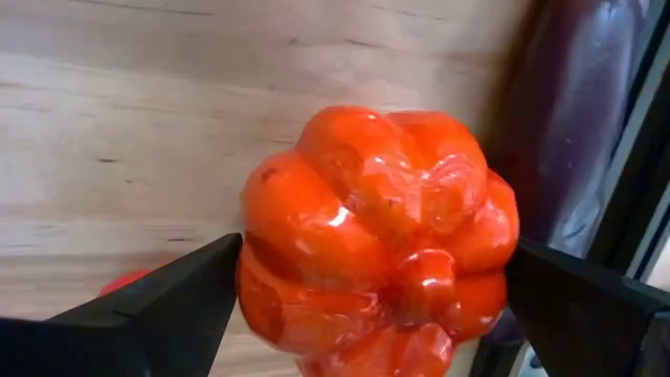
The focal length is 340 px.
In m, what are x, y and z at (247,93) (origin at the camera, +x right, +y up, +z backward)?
(-0.029, 0.030, -0.105)

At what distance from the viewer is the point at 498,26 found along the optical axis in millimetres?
122

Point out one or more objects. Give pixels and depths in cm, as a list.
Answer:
- purple eggplant (586, 125): 11.3 cm
- orange-red pepper (378, 241): 7.5 cm

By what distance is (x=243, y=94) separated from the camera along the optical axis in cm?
10.5

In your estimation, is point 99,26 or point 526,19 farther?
point 526,19

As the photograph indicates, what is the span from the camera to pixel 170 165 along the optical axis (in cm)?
10.6

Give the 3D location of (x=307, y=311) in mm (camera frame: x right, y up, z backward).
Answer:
(-8, -28, -77)

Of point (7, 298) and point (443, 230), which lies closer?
point (443, 230)

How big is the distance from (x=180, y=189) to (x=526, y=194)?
117mm

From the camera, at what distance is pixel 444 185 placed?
0.250 feet

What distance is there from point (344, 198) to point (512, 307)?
0.062 m

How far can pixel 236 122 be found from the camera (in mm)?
107

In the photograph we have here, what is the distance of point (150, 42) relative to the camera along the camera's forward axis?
9.3 cm

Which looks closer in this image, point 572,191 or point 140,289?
point 140,289

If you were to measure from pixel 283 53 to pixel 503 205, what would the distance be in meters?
0.077

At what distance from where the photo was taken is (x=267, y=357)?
0.143 metres

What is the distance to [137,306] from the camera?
62mm

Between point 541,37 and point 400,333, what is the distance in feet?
0.357
